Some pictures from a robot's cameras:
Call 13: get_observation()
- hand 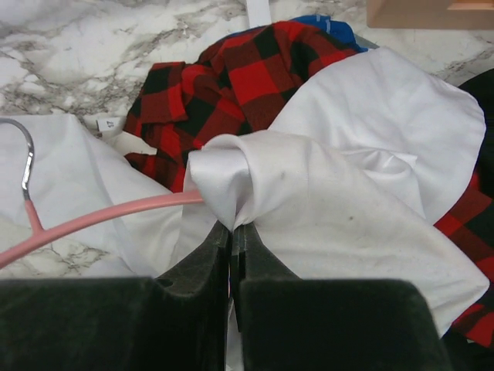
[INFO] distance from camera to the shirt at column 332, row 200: 14 cm
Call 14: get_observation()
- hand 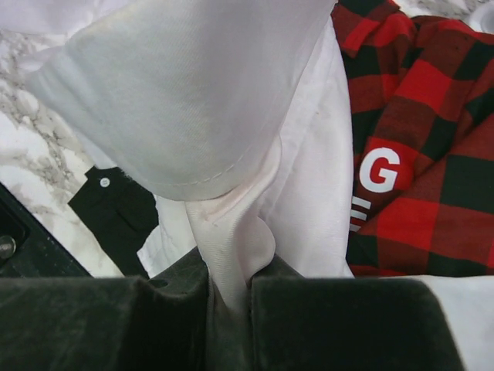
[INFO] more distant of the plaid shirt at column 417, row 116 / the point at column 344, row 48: the point at column 344, row 48
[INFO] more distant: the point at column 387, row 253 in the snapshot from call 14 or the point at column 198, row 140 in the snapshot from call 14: the point at column 387, row 253 in the snapshot from call 14
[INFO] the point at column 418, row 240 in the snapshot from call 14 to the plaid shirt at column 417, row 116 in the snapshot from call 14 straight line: 9 cm
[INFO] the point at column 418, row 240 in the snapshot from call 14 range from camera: 22 cm
